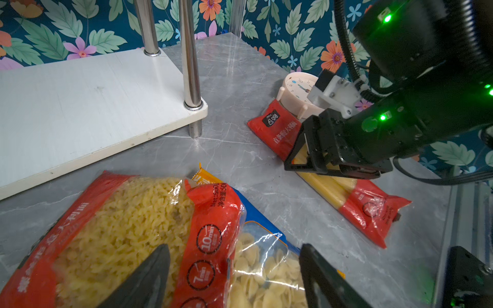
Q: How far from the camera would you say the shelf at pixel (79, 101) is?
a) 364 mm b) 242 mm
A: b
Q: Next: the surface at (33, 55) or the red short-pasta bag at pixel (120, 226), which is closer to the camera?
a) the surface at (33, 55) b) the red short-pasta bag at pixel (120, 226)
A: b
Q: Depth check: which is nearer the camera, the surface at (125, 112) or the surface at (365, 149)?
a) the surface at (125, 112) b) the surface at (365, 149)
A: b
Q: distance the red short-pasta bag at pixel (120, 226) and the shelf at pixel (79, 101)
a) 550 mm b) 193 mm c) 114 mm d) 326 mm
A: b
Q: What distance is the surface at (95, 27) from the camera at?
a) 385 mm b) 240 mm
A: a
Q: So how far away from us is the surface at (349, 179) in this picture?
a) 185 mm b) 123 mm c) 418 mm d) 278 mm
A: d
